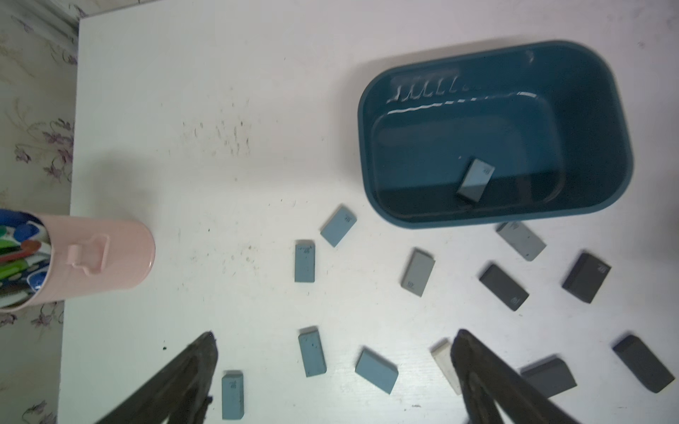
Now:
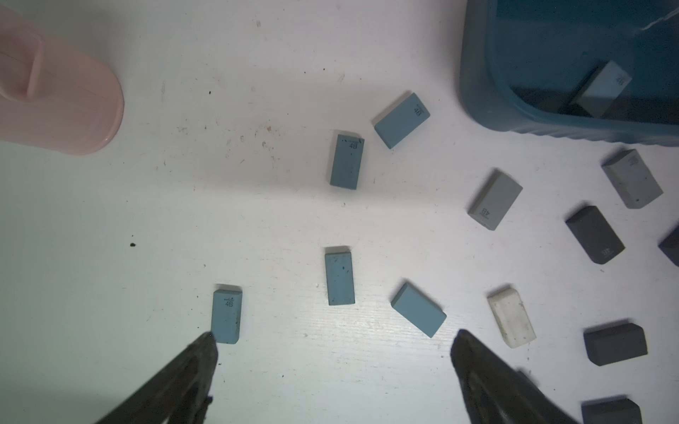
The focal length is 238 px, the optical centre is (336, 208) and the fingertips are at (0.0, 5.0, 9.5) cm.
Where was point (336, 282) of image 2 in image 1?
[309, 357]
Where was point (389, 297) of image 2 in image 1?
[353, 363]
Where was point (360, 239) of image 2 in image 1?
[324, 318]
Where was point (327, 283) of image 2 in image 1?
[302, 359]
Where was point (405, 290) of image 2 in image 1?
[363, 356]
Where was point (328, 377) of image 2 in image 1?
out of view
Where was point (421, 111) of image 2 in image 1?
[349, 218]
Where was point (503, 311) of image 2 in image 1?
[442, 362]
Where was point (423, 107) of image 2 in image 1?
[351, 215]
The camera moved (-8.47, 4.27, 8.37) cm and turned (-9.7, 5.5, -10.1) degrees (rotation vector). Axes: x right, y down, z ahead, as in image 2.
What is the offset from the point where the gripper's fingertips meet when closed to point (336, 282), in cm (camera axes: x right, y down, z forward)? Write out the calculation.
In image 1: (309, 357)
Lens distortion: small
With the camera's turn undone = (309, 357) rotated by (9.7, -5.5, 10.1) degrees = (268, 300)
Parallax in x = 268 - 336 = -68 px
Pixels from centre = 268 - 336 = -68 px
Depth = (focal length * move right - pixels from centre * move ahead) / parallax = (238 * (-8.47) - (-68) * 8.37) / (-68) = (-2015.86 - (-569.16)) / (-68) = -1446.7 / (-68) = 21.3 cm
Right of the camera ~ 0.1 cm
Down from the camera ~ 6.2 cm
From the fingertips = (right, down, depth) - fingertips = (0.1, 6.2, 21.3) - (0.0, 5.0, 9.5) = (0.1, 1.2, 11.8) cm
Between the fingers? no
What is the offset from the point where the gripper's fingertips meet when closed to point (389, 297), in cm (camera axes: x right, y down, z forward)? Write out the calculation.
In image 1: (353, 363)
Lens distortion: small
With the camera's turn undone = (353, 363) rotated by (9.7, -5.5, 10.1) degrees = (308, 310)
Parallax in x = 308 - 389 = -81 px
Pixels from centre = 308 - 336 = -28 px
Depth = (focal length * move right - pixels from centre * move ahead) / parallax = (238 * (-8.47) - (-28) * 8.37) / (-81) = (-2015.86 - (-234.36)) / (-81) = -1781.5 / (-81) = 22.0 cm
Right of the camera ~ 4.9 cm
Down from the camera ~ 7.7 cm
From the fingertips = (right, down, depth) - fingertips = (4.9, 7.7, 22.0) - (0.0, 5.0, 9.5) = (4.9, 2.7, 12.5) cm
Between the fingers? no
